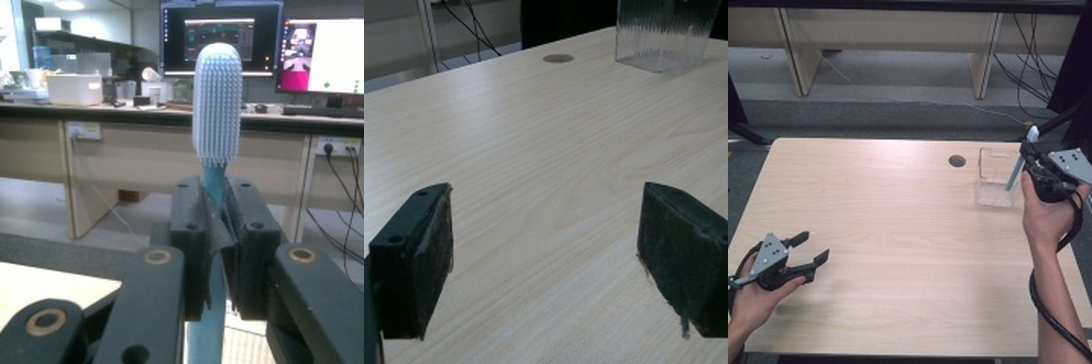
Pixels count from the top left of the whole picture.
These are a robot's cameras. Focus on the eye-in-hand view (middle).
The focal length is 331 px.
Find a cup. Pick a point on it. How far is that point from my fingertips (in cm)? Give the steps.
Where the fingertips would meet: pixel (547, 203), depth ≈ 11.4 cm
Cup: pixel (664, 34), depth ≈ 40.0 cm
Ahead = object depth - fingertip depth = 40.0 - 11.4 = 28.6 cm
Right of the fingertips ≈ 16.8 cm
Down from the fingertips ≈ -18.9 cm
Total distance = √(ahead² + right² + down²) = √(28.6² + 16.8² + (-18.9)²) = 38.2 cm
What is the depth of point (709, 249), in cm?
7.0
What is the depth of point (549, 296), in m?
0.170
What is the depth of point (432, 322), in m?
0.162
